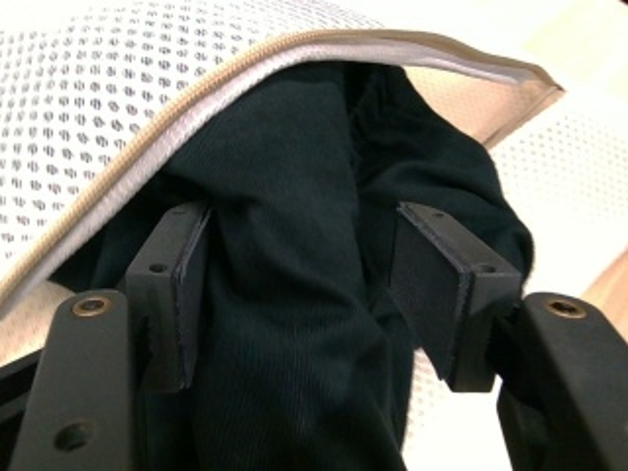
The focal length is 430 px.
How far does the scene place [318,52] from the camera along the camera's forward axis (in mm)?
99

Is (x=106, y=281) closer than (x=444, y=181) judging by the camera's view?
Yes

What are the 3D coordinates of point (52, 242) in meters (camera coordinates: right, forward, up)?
(-0.056, 0.086, -0.001)

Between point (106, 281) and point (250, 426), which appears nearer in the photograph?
point (250, 426)

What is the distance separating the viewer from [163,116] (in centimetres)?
8.8

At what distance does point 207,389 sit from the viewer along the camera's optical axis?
80 millimetres

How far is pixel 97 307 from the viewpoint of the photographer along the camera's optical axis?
0.067m

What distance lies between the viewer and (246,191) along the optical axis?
8.7cm

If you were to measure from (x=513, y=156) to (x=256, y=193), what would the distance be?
17.1cm

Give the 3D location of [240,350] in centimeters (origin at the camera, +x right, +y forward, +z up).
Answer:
(-1.4, 7.9, -2.2)

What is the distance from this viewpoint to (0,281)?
85mm

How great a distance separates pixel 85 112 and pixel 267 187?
0.161ft

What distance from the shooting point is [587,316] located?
6.9cm

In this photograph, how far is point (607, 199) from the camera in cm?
21.7

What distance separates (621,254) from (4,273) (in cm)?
25.1

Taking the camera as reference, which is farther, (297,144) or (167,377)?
(297,144)

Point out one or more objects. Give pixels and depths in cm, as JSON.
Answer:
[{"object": "black cloth", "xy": [291, 226], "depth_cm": 8.6}]
